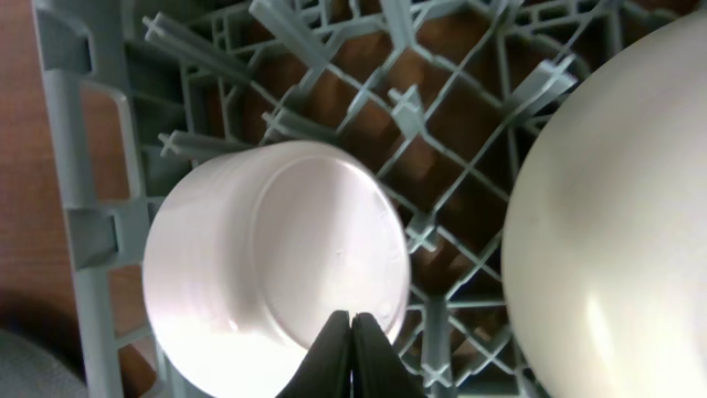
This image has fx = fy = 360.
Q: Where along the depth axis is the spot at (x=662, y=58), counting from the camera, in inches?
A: Around 4.5 inches.
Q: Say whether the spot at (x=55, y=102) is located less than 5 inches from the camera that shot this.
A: nope
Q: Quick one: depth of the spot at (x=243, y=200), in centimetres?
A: 12.3 centimetres, roughly.
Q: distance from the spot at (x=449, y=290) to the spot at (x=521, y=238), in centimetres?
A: Estimated: 7.9 centimetres.
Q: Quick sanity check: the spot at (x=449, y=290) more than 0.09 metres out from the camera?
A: yep
